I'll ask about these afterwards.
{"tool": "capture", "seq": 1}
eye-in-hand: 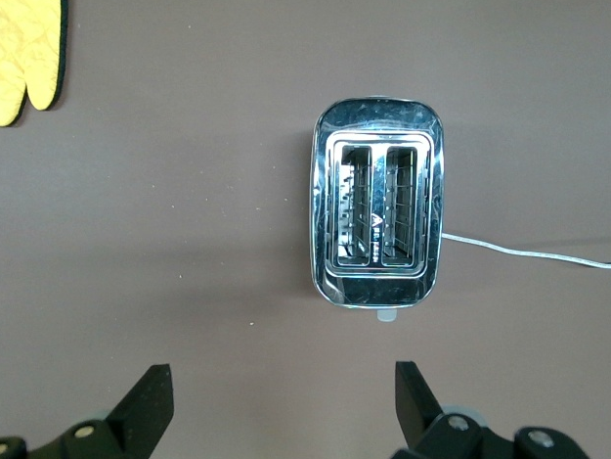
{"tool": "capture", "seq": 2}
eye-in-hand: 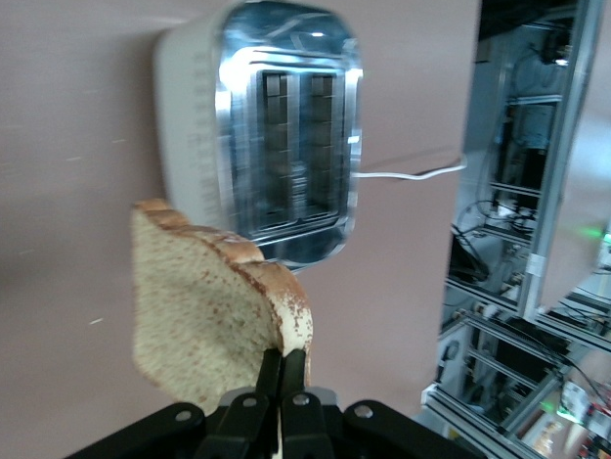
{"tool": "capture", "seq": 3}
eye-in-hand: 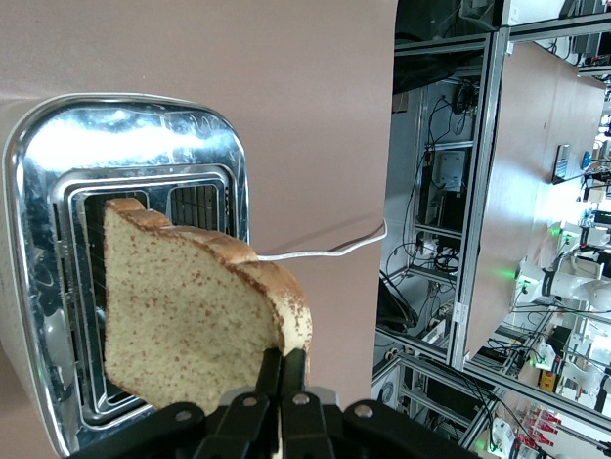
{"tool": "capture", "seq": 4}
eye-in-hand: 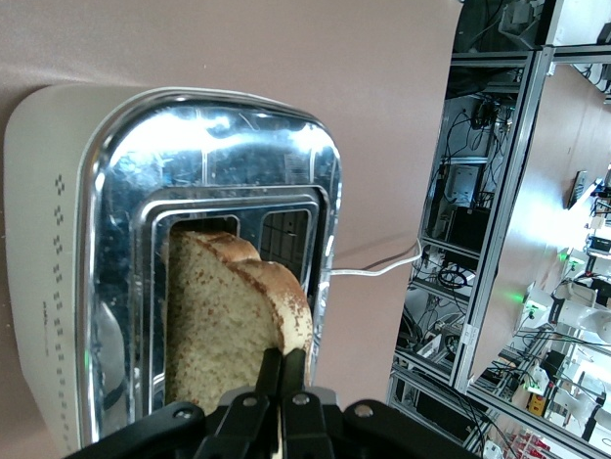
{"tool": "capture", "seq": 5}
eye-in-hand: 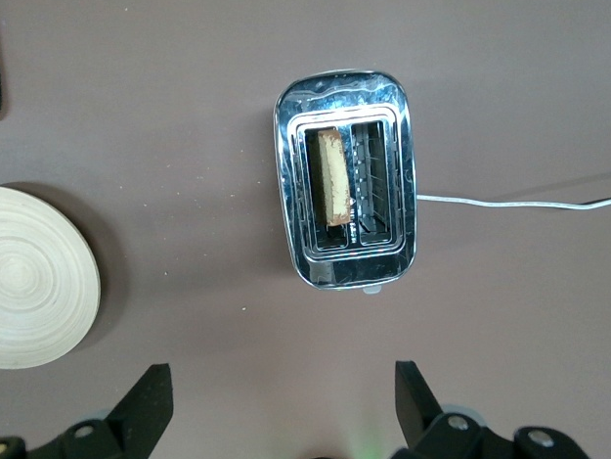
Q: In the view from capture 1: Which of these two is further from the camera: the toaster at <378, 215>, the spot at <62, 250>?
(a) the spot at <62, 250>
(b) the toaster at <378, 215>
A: a
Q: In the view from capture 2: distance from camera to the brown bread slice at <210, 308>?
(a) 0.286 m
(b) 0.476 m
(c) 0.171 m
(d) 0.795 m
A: c
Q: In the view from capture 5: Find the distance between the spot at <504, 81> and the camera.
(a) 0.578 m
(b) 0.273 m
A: a
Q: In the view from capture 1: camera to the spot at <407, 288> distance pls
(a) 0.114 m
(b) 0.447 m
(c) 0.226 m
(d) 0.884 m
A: b
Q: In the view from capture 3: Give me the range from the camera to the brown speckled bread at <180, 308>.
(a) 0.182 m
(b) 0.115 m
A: a
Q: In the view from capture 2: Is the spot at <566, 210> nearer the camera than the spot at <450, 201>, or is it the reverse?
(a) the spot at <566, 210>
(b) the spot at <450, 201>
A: b
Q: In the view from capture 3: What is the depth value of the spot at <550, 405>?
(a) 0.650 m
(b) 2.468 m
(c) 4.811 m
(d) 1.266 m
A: d
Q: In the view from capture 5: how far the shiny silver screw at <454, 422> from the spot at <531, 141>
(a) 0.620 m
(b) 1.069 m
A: a
